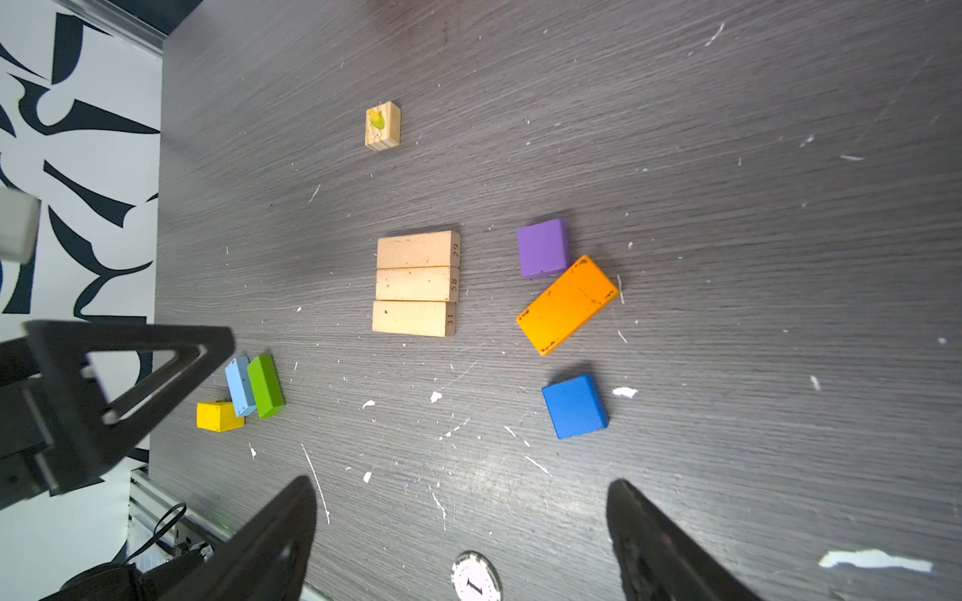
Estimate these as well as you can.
Input: If the image is cropped to the columns between its left edge and the orange wooden brick seen at (582, 291)'s center, is the small tan picture cube seen at (382, 117)'s center inside the crop?
Output: yes
Input: Copying the photo's arrangement of the blue cube seen at (576, 407) and the small tan picture cube seen at (382, 117) onto a shelf, which side would the small tan picture cube seen at (382, 117) occupy, left or right?
Output: left
Input: Under the convention that brightness falls off with distance from the lens in a depth image, which object shows up more dimly, the orange wooden brick seen at (582, 291) or the small tan picture cube seen at (382, 117)?
Output: the small tan picture cube
Input: Would a small move of the gripper to the camera's left take it farther from the blue cube seen at (576, 407)?
Output: yes
